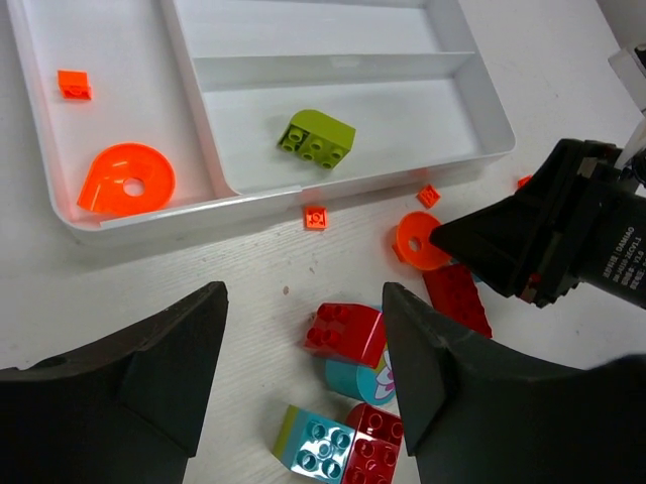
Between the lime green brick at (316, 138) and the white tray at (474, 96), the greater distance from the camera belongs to the white tray.
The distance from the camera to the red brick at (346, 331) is 22.9cm.
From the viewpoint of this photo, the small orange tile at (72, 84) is 23.8cm away.
